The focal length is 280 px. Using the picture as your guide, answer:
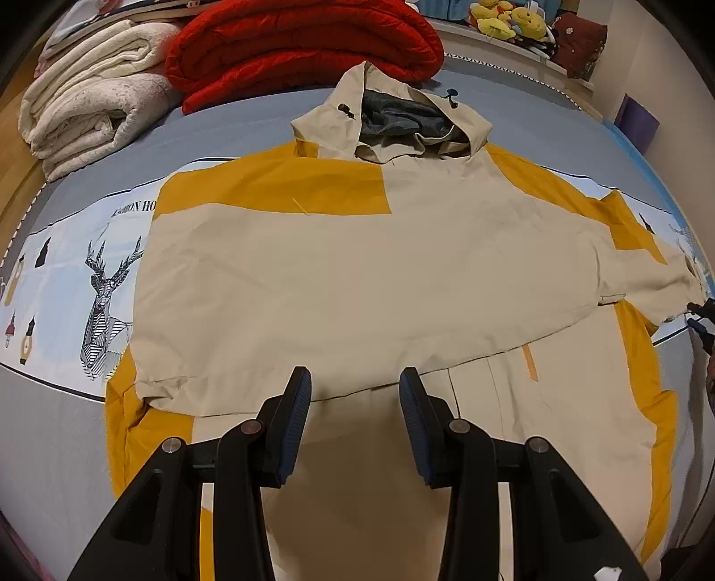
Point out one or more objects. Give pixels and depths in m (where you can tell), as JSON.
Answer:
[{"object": "jacket", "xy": [358, 268], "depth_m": 0.225}, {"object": "bed", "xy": [45, 425]}, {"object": "cuff", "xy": [690, 288]}, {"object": "sleeve", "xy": [313, 313], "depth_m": 0.203}]

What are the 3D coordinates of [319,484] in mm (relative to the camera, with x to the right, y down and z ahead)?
(-24, 119, 151)

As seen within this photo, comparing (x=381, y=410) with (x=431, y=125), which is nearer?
(x=381, y=410)

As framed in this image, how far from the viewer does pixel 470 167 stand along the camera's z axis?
0.912 feet

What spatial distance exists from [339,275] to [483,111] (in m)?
0.52

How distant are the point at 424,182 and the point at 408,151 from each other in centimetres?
6.8

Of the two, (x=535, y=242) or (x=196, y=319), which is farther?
(x=535, y=242)

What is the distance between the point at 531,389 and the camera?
0.602 ft

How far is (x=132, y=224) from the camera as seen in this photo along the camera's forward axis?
27.1 cm

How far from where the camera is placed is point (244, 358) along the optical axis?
0.18m

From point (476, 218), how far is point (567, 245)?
0.13 meters

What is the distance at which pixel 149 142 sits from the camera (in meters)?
0.37

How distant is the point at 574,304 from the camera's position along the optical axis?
0.22m

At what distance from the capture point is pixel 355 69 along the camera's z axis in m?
0.37

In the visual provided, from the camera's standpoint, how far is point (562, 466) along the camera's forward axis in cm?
5.1

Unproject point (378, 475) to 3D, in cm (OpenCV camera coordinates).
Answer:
(1.5, 11.5, 15.7)

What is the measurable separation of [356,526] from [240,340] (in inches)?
6.15
